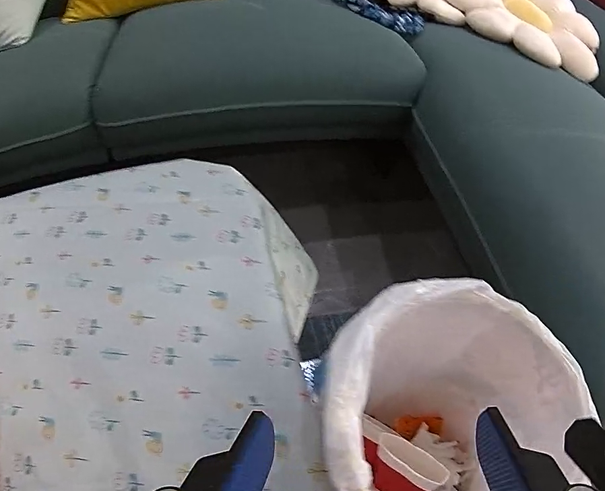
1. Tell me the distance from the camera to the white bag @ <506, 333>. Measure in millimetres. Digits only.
371
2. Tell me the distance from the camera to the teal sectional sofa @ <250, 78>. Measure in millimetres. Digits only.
771
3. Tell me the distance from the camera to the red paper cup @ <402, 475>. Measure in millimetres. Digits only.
383
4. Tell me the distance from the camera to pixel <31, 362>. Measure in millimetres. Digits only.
301
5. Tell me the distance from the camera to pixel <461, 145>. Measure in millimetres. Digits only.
722
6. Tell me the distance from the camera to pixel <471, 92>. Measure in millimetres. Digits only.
775
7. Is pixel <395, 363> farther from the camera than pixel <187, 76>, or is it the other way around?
pixel <187, 76>
